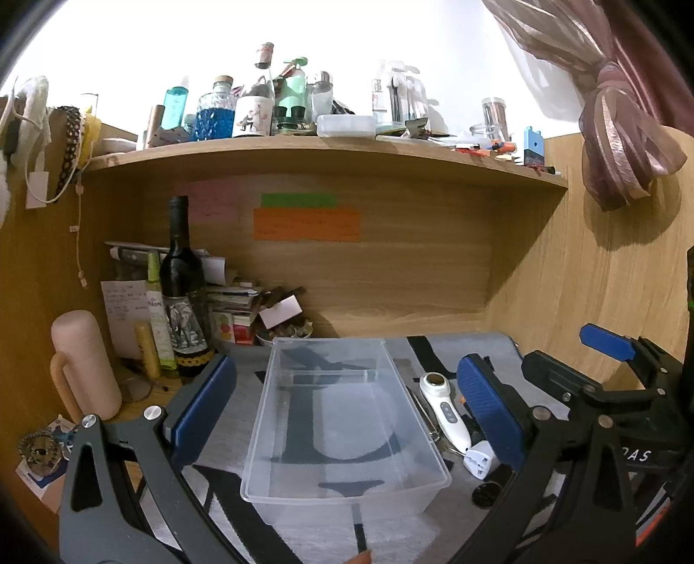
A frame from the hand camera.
* **estimated depth of the surface at <263, 380>:** 381 millimetres
* **the surface at <397, 160> distance from lens:** 319 millimetres
* **range to the surface at <228, 102>:** 278 millimetres
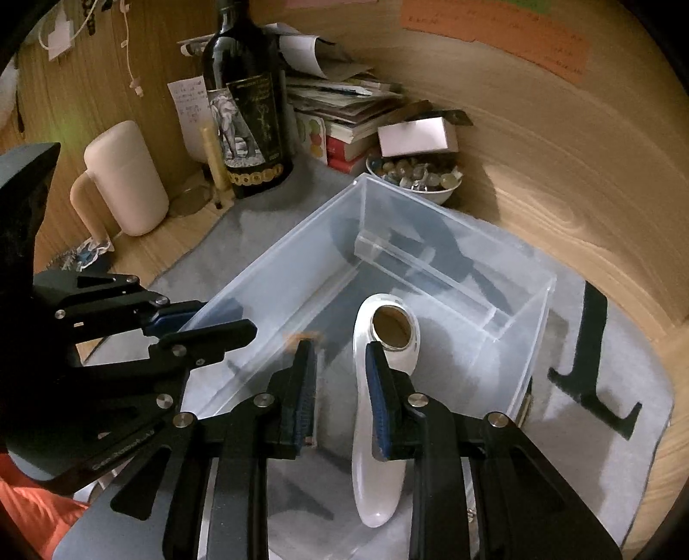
* **estimated depth of the surface at <550, 396>:** 157 millimetres
* **the surface at <127, 276> distance from lens:** 122 millimetres
* **range to the surface at <444, 212>:** 168 millimetres
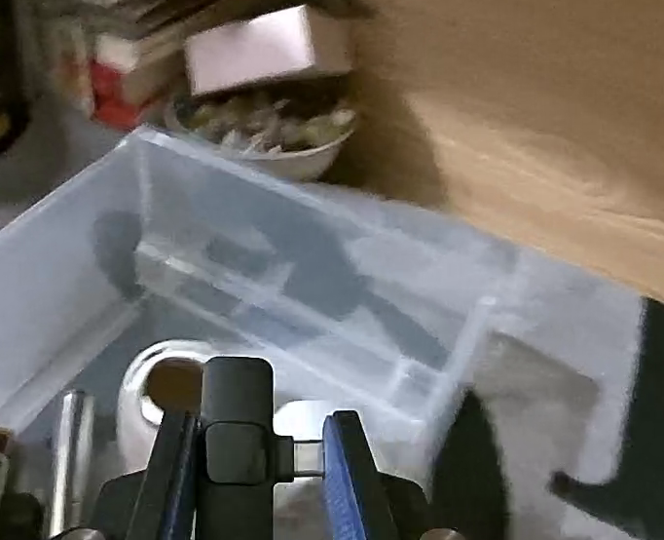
* **estimated depth of the surface at <106, 313>:** 263 millimetres
* **the surface at <17, 157> distance from lens:** 294 millimetres
* **range to the surface at <103, 212>:** 237 millimetres
